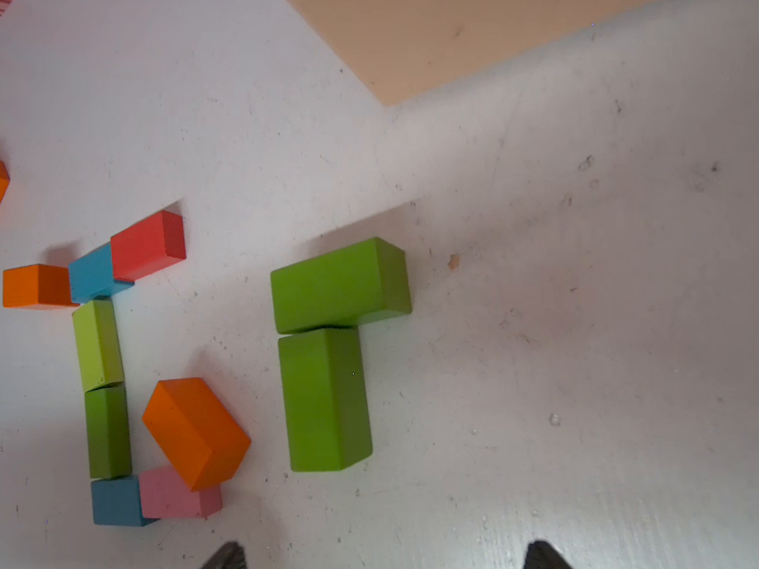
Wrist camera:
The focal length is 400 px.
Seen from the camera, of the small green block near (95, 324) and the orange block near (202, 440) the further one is the small green block.
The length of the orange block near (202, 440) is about 6.8 cm.
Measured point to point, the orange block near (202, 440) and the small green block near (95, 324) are 15.2 cm apart.
